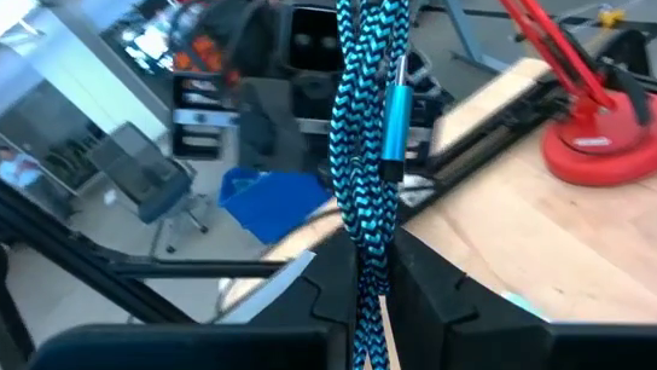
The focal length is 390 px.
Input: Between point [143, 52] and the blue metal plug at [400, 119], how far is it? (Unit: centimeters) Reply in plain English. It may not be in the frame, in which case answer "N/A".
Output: Looks like 525.9 cm.
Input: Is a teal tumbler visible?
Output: No.
